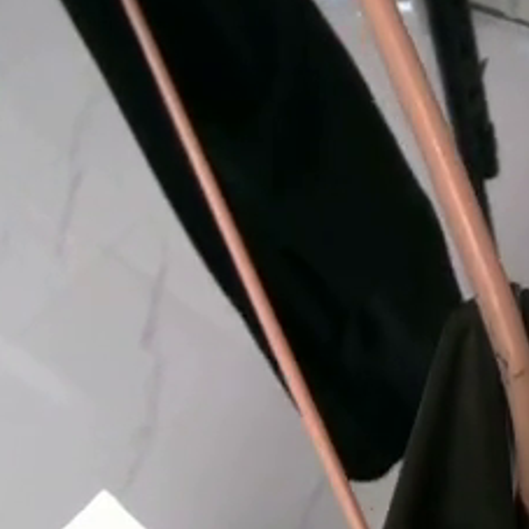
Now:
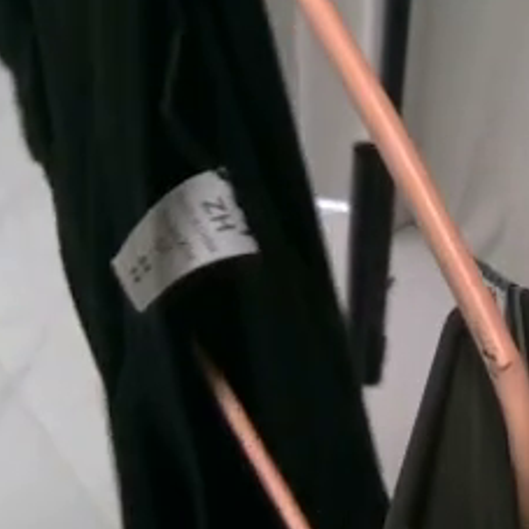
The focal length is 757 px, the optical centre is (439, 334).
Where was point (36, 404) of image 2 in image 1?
[181, 301]
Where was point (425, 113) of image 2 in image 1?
out of view
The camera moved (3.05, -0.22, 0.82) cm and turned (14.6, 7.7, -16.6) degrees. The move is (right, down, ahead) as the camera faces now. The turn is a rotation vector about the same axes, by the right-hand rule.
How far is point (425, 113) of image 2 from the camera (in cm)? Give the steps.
Match in image 1: out of view, so can't triangulate
Depth ≈ 159.9 cm
